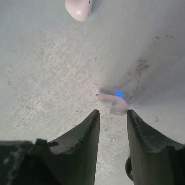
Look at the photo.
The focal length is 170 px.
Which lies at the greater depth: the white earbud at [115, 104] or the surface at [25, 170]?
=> the white earbud at [115, 104]
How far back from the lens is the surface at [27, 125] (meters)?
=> 0.200 meters
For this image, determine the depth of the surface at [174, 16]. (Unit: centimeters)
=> 10.8 centimeters
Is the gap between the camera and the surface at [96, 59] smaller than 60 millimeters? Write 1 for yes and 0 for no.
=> 0
